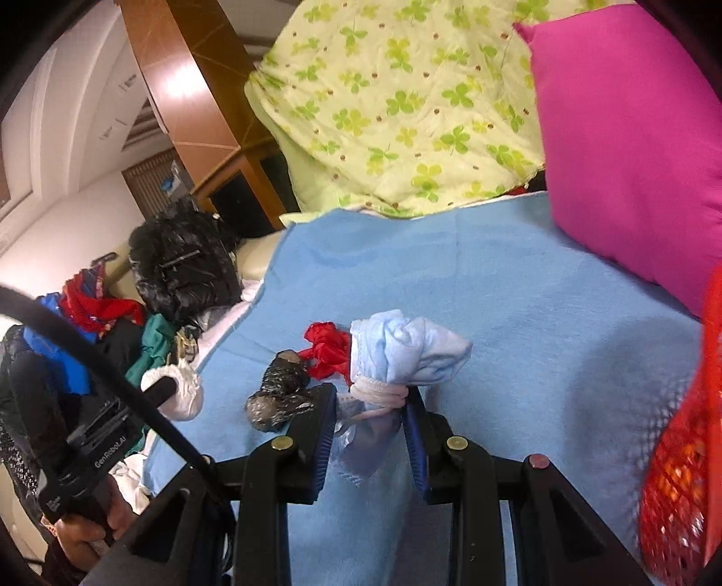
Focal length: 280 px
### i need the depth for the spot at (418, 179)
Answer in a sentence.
Along the camera's viewing axis, the spot at (418, 179) is 0.742 m out.

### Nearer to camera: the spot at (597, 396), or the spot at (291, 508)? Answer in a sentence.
Looking at the spot at (597, 396) and the spot at (291, 508), the camera sits closer to the spot at (597, 396).

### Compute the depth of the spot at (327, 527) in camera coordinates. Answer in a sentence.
Relative to the camera, the spot at (327, 527) sits at a depth of 0.188 m.

